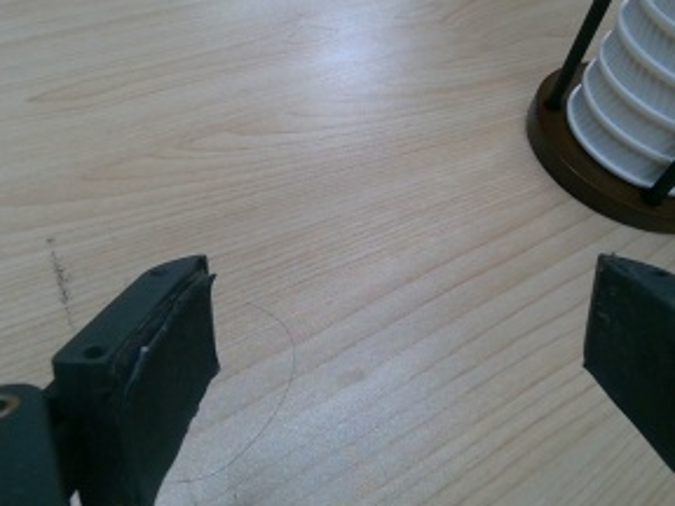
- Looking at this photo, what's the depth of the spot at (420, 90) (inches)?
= 10
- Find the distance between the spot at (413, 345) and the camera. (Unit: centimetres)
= 17
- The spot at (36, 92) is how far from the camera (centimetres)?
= 22
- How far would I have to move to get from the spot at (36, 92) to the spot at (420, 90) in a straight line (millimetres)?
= 177
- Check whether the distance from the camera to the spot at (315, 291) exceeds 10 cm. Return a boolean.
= True
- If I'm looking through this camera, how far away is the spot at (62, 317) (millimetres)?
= 165
